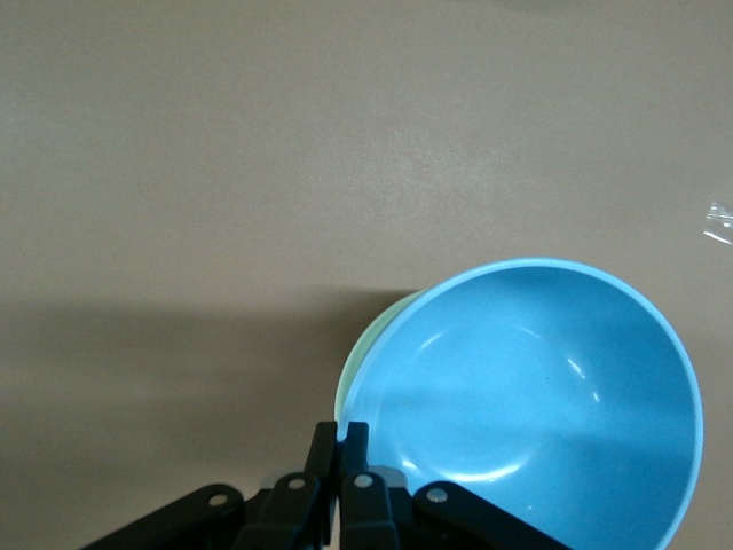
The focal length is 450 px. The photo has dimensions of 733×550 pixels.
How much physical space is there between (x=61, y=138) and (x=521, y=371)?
269 millimetres

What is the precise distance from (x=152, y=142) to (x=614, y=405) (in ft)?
0.88

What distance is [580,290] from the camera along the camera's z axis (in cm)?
17.2

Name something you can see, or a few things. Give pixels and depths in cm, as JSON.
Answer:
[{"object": "blue bowl", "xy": [538, 390], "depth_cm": 19.5}]

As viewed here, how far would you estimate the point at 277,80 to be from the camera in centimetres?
25.5

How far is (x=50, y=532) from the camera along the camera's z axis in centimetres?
26.2

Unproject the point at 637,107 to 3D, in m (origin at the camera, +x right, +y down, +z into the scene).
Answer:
(0.174, -0.113, 0.287)

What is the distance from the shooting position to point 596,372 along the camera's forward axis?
0.614 ft

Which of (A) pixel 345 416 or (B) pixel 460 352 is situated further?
(B) pixel 460 352

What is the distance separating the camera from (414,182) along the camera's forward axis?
0.890 feet

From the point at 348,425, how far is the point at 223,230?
0.15 meters

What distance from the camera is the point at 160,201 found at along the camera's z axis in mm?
253

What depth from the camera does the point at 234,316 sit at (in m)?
0.27

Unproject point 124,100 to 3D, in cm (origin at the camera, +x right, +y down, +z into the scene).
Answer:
(-13.7, -10.0, 24.5)

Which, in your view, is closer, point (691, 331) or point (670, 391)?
point (670, 391)

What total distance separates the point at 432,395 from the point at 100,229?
0.670 ft

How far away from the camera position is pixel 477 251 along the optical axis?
0.923 feet

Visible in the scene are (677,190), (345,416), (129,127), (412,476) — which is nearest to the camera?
(345,416)
